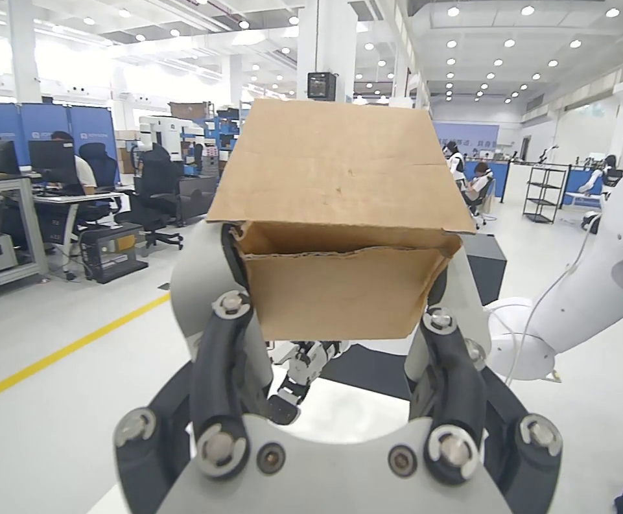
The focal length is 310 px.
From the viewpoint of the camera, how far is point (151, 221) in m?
3.60

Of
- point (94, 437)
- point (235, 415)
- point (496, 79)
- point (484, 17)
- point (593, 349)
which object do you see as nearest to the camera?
point (235, 415)

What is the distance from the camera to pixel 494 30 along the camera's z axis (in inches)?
210.46

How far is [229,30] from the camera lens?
6236 millimetres

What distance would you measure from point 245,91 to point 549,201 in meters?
6.75

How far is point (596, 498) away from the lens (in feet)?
3.58

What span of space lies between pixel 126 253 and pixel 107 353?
134.2 centimetres

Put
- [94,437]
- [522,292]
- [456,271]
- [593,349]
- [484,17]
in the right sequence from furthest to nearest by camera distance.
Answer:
[484,17]
[522,292]
[593,349]
[94,437]
[456,271]

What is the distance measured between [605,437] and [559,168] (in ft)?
19.02

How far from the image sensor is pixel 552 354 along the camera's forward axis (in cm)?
42.9

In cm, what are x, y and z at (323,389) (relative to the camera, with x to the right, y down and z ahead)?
(3.0, 33.7, 79.7)

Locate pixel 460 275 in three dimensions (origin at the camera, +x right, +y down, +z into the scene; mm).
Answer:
(51, 7, 102)

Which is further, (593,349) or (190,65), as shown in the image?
(190,65)

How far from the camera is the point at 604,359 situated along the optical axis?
6.176ft

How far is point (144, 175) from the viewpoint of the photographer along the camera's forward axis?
12.145 feet

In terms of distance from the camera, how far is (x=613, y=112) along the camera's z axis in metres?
5.00

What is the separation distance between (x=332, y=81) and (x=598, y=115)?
5.26 meters

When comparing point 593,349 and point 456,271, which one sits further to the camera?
point 593,349

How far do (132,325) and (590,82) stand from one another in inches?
337.12

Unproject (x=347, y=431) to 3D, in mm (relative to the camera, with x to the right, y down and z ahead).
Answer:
(78, 381, 681)

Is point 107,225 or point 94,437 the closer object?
point 94,437

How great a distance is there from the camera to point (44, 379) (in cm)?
170.8

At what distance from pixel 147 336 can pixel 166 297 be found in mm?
538
